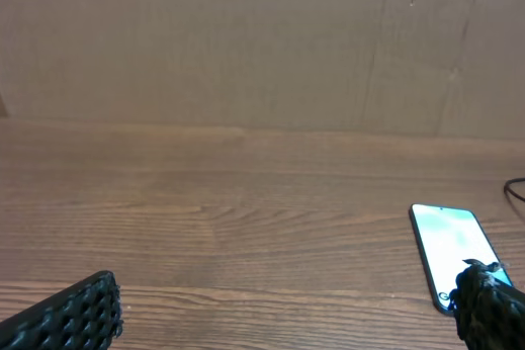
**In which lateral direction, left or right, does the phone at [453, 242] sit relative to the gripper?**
Right.

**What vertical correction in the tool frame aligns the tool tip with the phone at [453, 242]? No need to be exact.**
Down 15 centimetres.

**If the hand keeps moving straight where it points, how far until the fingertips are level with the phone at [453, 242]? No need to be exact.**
About 21 centimetres.

